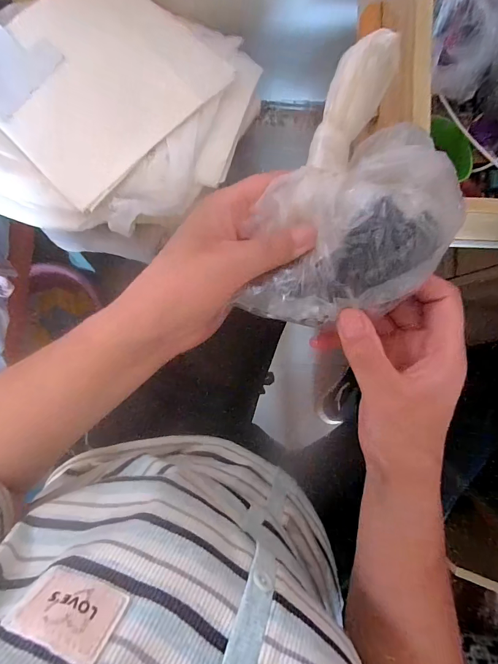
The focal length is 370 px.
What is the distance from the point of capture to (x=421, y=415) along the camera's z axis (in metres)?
0.211

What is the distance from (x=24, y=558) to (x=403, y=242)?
0.870 feet

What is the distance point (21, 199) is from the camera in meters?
0.508

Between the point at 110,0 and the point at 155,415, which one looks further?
the point at 110,0

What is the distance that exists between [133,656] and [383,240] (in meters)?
0.217

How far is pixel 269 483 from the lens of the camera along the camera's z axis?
15.15 inches

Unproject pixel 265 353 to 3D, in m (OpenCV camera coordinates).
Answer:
(0.023, 0.028, 0.492)

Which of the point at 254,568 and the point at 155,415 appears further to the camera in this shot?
the point at 155,415

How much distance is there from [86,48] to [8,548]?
0.592m

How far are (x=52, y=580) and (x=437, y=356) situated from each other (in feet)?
0.731

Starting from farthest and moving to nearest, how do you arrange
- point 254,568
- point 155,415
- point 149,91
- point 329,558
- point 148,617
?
point 149,91, point 155,415, point 329,558, point 254,568, point 148,617

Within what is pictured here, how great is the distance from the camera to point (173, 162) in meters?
0.488

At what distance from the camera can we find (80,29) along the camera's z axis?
1.644 ft

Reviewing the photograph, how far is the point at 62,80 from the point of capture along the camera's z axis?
490 mm

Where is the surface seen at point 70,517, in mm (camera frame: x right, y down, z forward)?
(-111, 116, 229)

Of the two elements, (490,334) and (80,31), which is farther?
(490,334)

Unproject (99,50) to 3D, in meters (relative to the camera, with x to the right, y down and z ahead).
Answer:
(-0.204, -0.386, 0.504)

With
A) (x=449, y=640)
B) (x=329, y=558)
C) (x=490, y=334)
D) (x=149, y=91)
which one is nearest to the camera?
(x=449, y=640)

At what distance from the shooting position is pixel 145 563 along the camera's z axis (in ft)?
0.623

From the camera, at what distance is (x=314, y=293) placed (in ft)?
0.650

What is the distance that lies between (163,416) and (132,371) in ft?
0.805

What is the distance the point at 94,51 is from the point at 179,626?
64.1cm

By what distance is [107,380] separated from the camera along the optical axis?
9.26 inches
